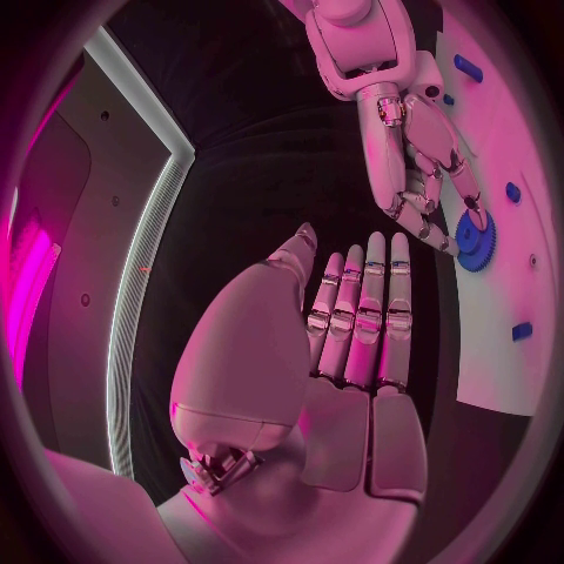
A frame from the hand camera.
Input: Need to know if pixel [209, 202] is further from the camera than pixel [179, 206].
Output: Nope
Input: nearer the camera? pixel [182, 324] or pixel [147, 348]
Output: pixel [182, 324]
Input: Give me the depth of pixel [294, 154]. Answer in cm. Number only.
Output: 70.3
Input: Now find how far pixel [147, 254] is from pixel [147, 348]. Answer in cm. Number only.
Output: 59.1
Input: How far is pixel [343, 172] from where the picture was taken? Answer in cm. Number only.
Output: 58.3
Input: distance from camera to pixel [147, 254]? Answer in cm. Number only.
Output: 100.1
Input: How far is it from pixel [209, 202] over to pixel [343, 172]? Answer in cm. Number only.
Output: 76.5
